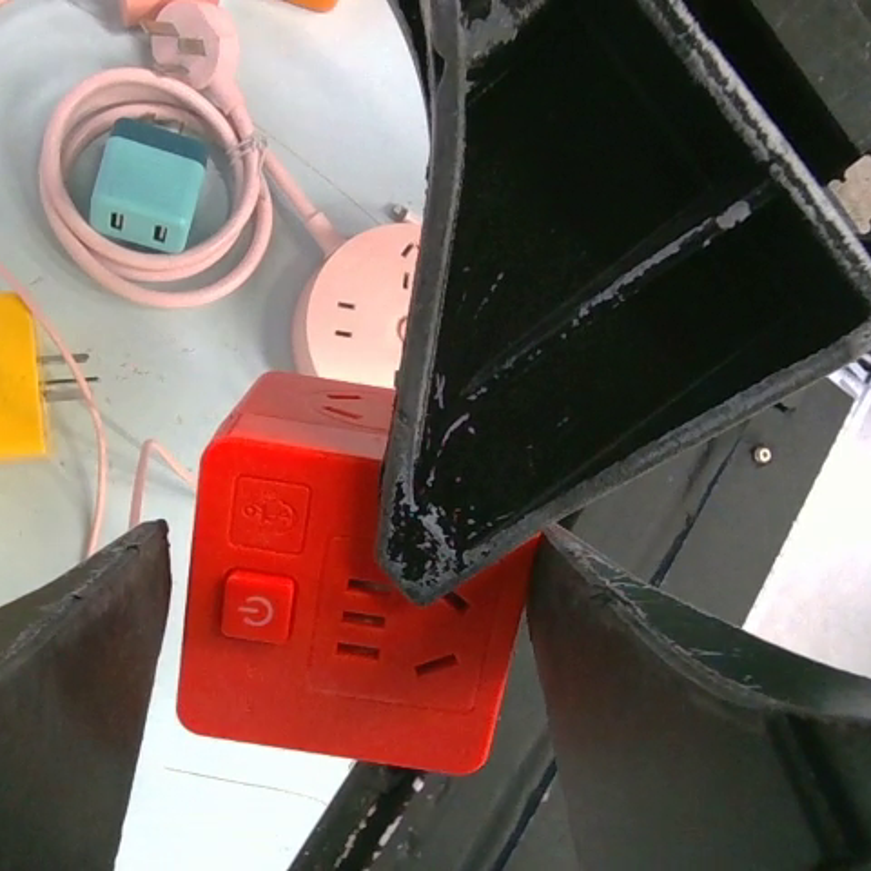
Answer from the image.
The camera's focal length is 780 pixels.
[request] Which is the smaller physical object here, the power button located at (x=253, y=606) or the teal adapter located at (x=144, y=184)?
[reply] the power button
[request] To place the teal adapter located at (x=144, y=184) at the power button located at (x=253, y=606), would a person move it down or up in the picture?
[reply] down
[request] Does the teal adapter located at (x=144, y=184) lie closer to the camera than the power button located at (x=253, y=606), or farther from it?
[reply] farther
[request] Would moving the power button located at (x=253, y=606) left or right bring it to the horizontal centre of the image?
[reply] right
